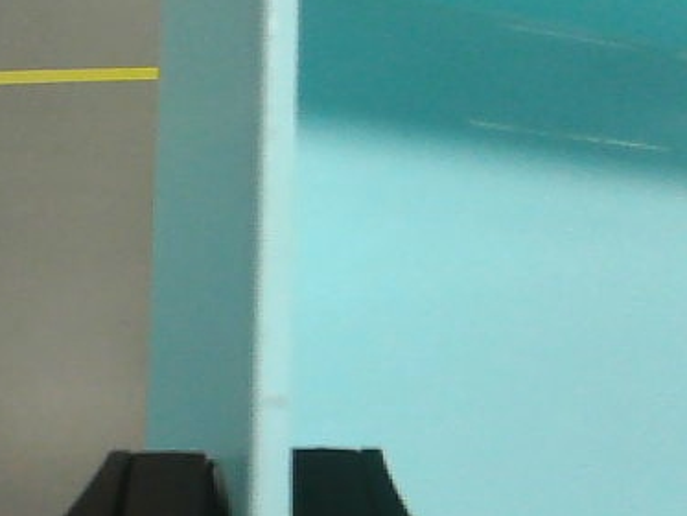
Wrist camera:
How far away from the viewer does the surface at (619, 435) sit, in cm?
23.2 centimeters.
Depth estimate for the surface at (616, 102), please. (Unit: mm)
The surface at (616, 102) sits about 253 millimeters away.
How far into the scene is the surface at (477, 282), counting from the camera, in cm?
The depth is 23.0 centimeters.
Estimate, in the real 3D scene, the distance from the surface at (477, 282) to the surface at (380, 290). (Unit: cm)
roughly 2.6 centimeters
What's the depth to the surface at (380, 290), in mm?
Looks like 219 millimeters.
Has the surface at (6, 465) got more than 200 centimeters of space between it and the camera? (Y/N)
N.
